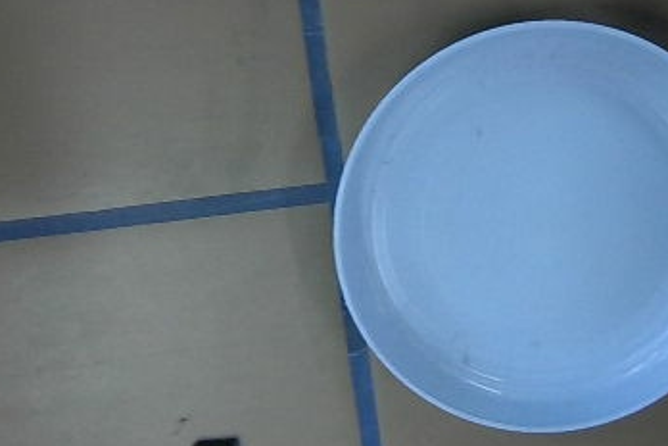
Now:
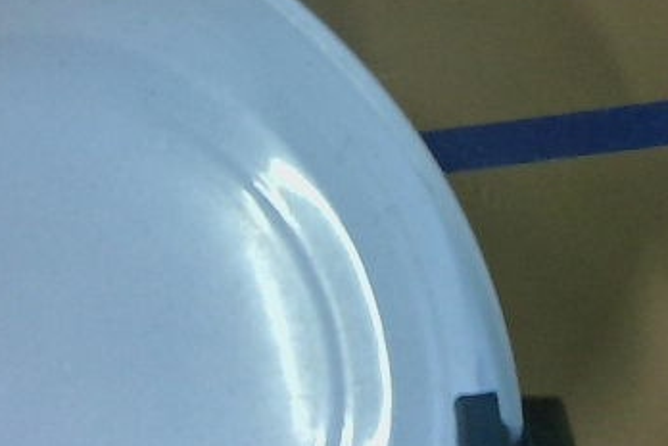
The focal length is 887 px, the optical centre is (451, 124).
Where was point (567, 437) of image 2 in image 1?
on the gripper
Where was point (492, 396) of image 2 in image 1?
on the gripper
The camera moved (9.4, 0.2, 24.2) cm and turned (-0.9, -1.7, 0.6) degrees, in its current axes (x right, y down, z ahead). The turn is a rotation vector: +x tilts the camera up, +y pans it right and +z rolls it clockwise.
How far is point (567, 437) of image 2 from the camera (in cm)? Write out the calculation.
Same point in image 1: it moves with the camera, so can't triangulate
Estimated depth: about 14.1 cm
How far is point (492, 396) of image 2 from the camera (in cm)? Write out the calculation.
Same point in image 1: it moves with the camera, so can't triangulate
Estimated depth: about 15.6 cm
